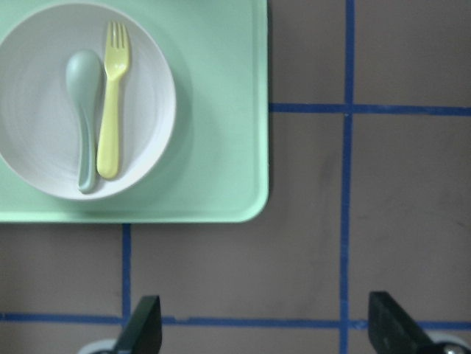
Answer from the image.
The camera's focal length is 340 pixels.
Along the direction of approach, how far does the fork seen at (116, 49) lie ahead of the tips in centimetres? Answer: Roughly 21.9 cm
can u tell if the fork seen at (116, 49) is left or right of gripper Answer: Left
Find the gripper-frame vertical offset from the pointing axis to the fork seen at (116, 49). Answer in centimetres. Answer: 17.2 cm up
